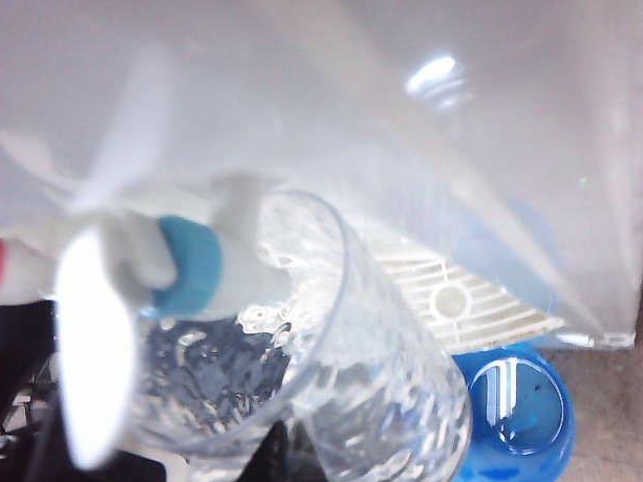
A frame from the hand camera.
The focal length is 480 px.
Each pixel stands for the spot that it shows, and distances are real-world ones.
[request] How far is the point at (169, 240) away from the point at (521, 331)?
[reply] approx. 19.6 centimeters
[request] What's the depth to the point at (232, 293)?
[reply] approx. 11.7 centimeters
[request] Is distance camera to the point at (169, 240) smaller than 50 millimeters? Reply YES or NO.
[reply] NO
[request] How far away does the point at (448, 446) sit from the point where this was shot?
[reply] approx. 14.8 centimeters
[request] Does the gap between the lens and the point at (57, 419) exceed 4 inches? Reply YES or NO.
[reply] YES
